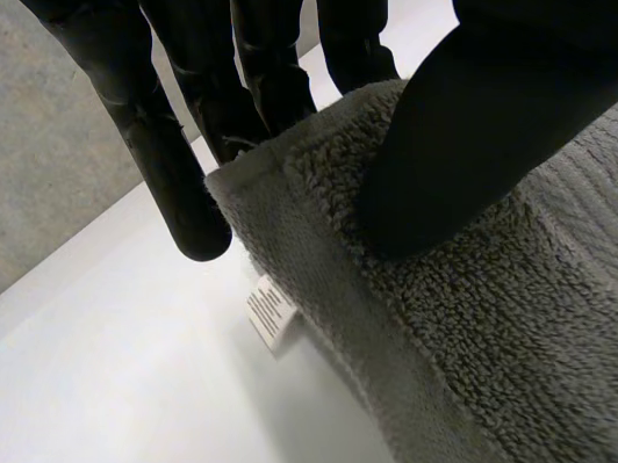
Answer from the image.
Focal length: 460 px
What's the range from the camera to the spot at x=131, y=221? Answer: Roughly 0.563 m.
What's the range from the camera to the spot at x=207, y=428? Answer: Roughly 0.250 m.
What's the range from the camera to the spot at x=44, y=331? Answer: Roughly 0.449 m.
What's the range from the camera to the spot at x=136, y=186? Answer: Roughly 0.659 m.
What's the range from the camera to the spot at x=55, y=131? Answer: Roughly 0.596 m.
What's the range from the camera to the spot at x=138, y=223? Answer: Roughly 0.544 m.
